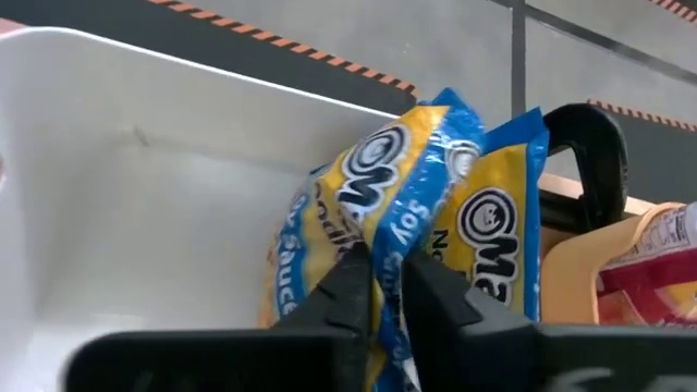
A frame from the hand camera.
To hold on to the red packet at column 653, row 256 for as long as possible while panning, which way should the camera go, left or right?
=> Right.
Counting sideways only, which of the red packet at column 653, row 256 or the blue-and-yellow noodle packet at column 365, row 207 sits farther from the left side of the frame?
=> The red packet.
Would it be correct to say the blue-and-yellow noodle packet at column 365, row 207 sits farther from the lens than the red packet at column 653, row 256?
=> No.
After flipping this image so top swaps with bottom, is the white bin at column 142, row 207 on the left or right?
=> Left.
